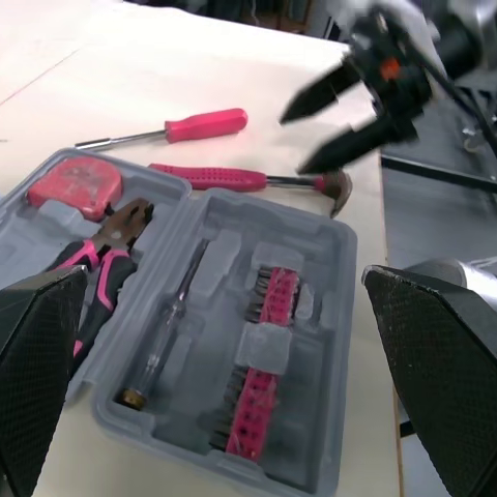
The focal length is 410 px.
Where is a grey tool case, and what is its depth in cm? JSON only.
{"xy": [10, 238], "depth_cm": 27.5}
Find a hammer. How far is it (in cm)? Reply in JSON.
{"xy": [335, 185], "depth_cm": 36.0}
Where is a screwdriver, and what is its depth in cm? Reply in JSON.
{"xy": [221, 123], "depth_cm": 40.1}
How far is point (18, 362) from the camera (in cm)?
6.4
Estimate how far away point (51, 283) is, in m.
0.080
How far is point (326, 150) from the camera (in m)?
0.308
